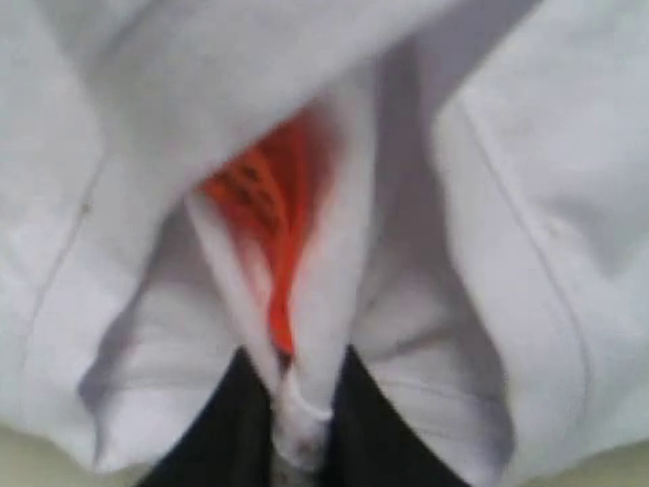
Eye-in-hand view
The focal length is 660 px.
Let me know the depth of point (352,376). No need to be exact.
Roughly 4 inches from the viewpoint.

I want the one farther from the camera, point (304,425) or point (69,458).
Point (69,458) is further away.

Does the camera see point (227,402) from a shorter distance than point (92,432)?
Yes

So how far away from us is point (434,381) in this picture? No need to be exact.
6 inches or so.

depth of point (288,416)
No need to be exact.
About 4 inches from the camera.

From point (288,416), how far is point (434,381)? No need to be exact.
I get 3 inches.

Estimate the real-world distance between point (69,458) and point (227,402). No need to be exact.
They're about 4 inches apart.

